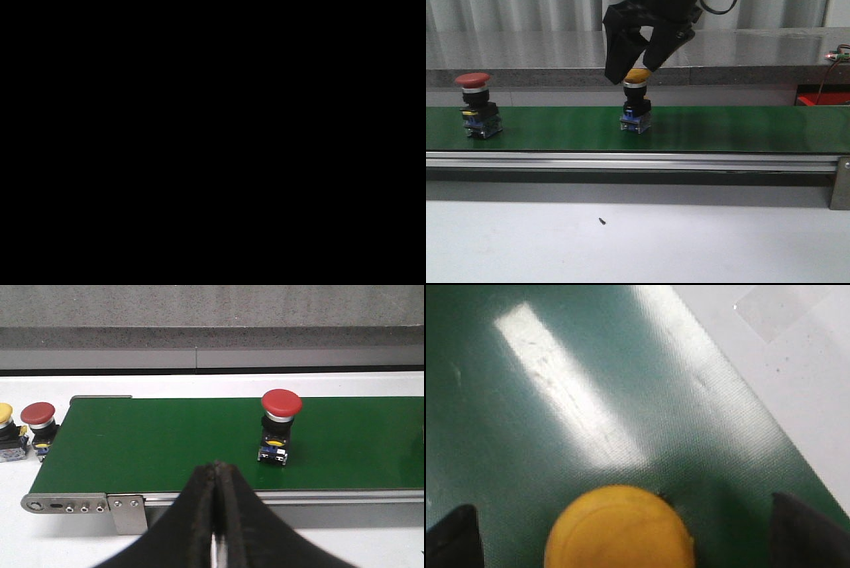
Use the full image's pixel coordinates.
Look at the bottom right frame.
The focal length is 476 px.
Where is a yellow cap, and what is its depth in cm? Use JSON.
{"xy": [618, 564], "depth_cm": 13.3}
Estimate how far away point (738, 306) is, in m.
0.280
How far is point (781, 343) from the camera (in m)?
0.276
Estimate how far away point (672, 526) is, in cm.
13.7
